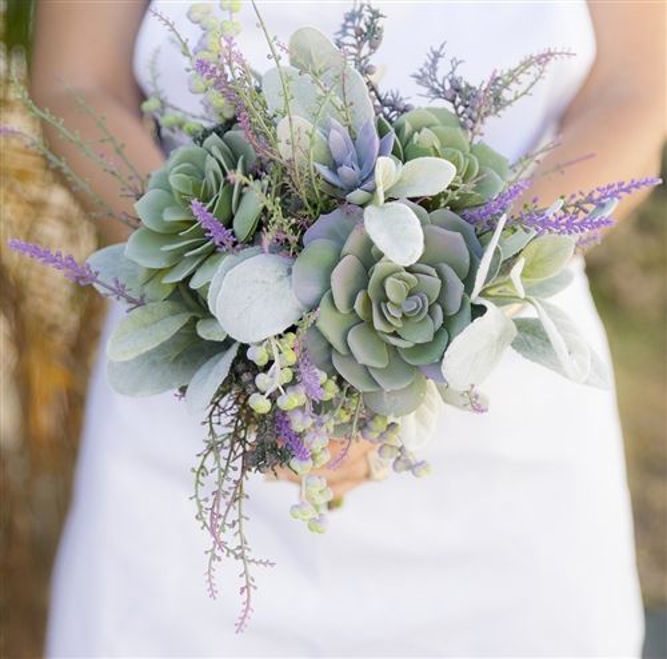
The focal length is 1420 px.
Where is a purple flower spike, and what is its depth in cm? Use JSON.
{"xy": [76, 271], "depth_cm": 96.1}
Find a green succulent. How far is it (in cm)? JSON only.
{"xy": [386, 303], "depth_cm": 91.5}
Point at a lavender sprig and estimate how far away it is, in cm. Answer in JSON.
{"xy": [484, 92], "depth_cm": 97.8}
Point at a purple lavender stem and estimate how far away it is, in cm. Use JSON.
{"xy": [580, 210], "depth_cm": 93.0}
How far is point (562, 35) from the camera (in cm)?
120.0
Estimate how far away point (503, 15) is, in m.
1.211
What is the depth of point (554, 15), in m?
1.197
